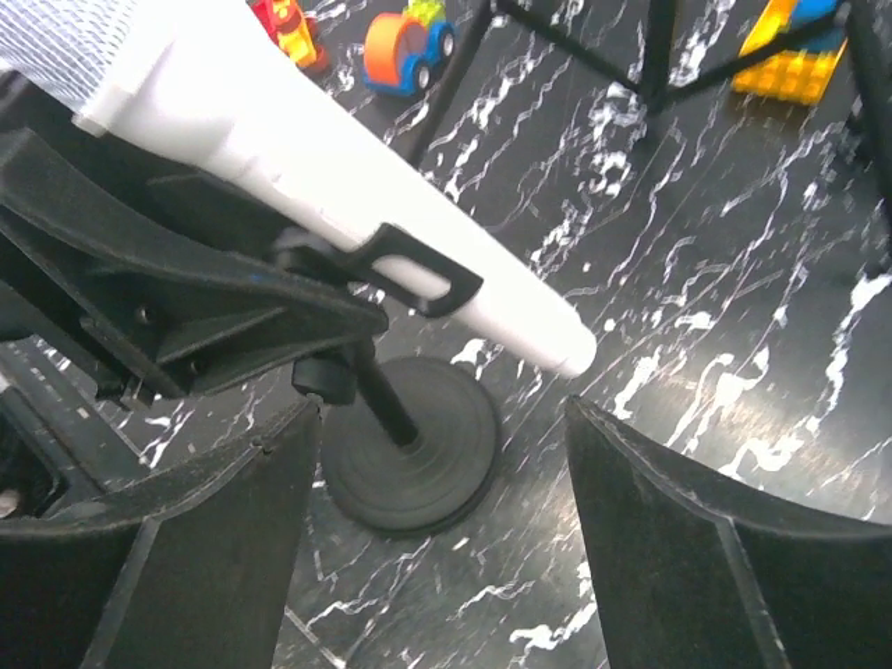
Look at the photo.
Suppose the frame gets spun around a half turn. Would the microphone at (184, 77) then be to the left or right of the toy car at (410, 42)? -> Right.
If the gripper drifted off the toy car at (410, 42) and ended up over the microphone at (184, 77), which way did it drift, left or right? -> Left.
